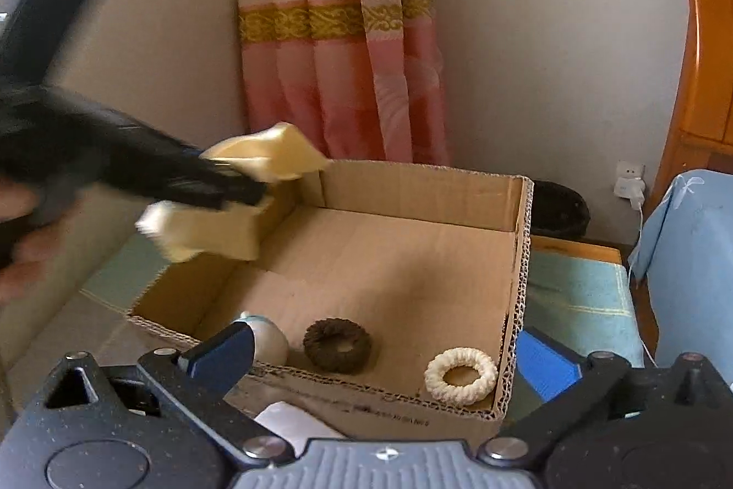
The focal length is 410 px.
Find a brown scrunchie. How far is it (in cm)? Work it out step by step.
Location: (325, 333)
Opposite edges: (303, 341), (370, 349)
Apparent size = sqrt((370 - 303)**2 + (349 - 341)**2) = 67 px
True size ~ 4.8 cm
Depth = focal length * true size / apparent size = 410 * 4.8 / 67 = 29.4 cm
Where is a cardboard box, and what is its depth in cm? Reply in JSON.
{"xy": [411, 251], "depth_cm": 37.8}
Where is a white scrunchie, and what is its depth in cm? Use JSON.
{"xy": [469, 394], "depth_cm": 23.6}
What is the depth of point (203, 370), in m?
0.095
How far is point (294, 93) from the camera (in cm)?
65.6
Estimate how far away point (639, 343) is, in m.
0.289
